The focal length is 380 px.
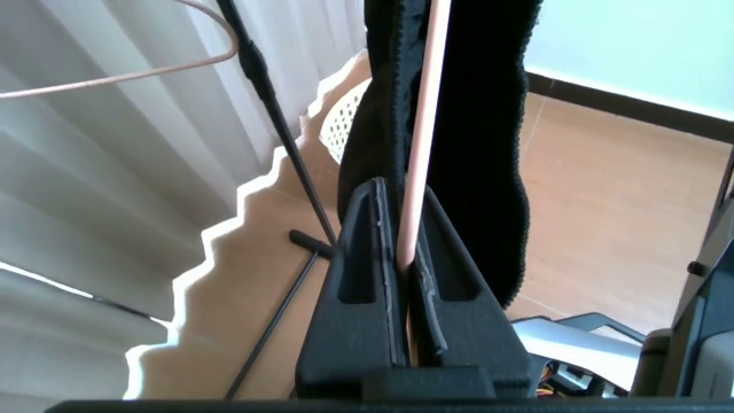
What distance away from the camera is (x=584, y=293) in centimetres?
111.6

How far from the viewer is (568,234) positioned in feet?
3.98

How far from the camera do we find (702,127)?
1.28 m

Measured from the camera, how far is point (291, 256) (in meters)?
1.34

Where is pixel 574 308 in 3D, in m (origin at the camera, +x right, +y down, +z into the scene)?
(0.630, 0.303, 1.102)

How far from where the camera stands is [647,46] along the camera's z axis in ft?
3.92

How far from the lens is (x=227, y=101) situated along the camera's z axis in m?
1.03

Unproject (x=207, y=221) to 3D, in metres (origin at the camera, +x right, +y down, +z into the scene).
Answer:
(-0.499, 0.050, 1.196)

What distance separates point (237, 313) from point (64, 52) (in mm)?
875

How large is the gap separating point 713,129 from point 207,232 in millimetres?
1748

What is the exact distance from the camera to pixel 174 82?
867mm

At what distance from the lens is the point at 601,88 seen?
1387 millimetres

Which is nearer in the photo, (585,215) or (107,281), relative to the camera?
(107,281)

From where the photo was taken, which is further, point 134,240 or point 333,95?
point 333,95

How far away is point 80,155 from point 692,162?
179.2 cm

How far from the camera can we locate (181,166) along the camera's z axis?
1011 mm

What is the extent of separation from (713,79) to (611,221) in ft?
1.77

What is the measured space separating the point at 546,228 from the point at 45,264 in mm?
1367

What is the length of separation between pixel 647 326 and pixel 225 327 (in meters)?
1.28

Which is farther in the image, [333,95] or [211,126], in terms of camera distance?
[333,95]

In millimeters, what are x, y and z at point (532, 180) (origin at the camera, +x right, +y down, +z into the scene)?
(610, -93, 1333)
